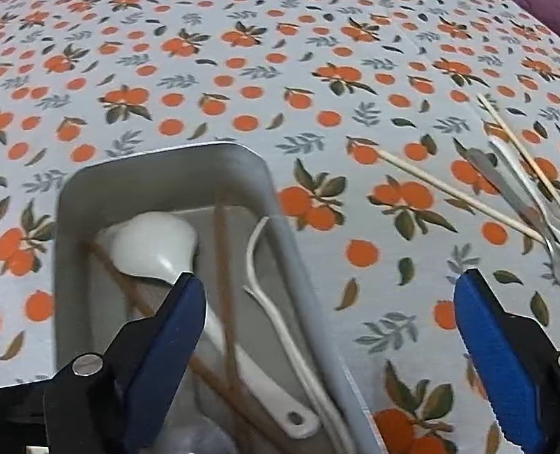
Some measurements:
What's the camera depth reading for pixel (x=275, y=66), in cm? Roughly is fine.
Answer:
40 centimetres.
In this picture, how far from the camera is pixel (x=91, y=16), in cm? Roughly is fine.
Answer:
47 centimetres.
What's the distance from my viewpoint to pixel (x=333, y=303), in cm? Roughly is fine.
Answer:
25 centimetres.
